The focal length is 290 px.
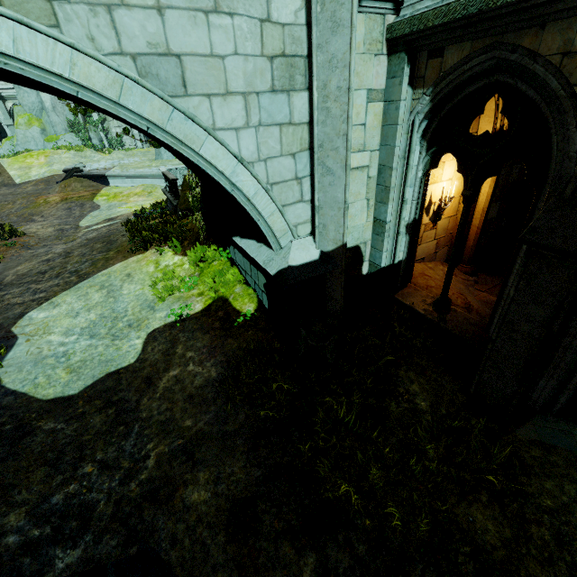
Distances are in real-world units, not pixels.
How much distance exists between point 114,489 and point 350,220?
235 inches

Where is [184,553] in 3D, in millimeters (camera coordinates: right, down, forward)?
(-1320, 3353, 3656)

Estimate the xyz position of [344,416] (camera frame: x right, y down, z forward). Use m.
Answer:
(0.92, 2.09, 4.70)

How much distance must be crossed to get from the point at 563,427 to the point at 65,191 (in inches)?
1035

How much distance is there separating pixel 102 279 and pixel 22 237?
8247 mm

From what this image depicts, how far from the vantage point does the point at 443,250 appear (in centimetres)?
776

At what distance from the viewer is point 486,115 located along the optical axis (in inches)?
239

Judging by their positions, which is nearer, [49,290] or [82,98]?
[82,98]

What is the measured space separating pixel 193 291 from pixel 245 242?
2.24 m

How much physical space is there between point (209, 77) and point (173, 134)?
0.89m

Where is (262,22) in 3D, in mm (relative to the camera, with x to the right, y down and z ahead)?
(-345, -3564, 3873)

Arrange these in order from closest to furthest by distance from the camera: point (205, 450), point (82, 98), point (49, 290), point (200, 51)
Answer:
point (82, 98) < point (200, 51) < point (205, 450) < point (49, 290)

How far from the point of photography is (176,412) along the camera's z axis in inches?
204

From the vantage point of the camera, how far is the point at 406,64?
174 inches

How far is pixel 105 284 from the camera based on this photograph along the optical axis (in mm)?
8516

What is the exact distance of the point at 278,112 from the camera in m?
4.45

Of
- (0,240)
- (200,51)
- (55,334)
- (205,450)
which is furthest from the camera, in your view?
(0,240)

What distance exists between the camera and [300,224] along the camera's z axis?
5562mm

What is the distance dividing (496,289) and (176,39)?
8.26 metres

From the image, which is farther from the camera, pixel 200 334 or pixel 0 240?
pixel 0 240

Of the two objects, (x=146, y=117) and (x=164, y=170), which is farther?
(x=164, y=170)

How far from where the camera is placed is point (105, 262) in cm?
966

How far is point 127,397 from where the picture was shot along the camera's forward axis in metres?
5.55
